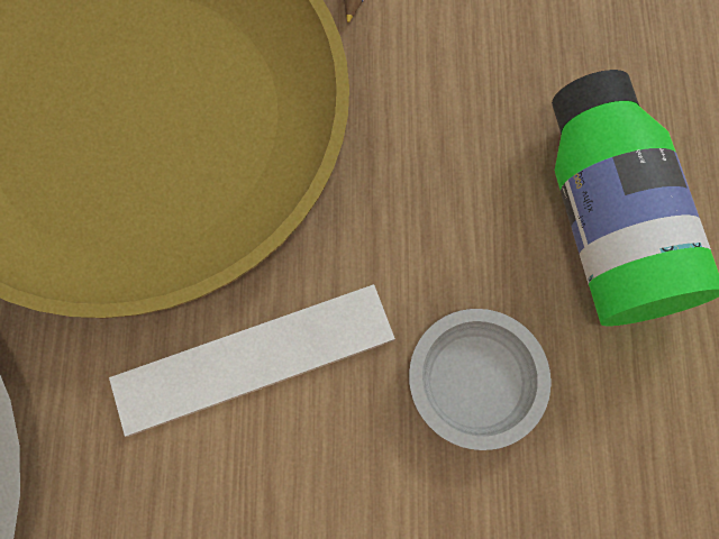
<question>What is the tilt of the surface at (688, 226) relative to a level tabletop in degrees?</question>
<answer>Approximately 26 degrees</answer>
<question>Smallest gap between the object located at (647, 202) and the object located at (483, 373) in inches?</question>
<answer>Approximately 0.9 inches</answer>
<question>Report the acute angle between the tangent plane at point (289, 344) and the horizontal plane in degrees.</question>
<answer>Approximately 0 degrees</answer>
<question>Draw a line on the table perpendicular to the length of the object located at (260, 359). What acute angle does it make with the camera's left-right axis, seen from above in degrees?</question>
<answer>Approximately 70 degrees</answer>
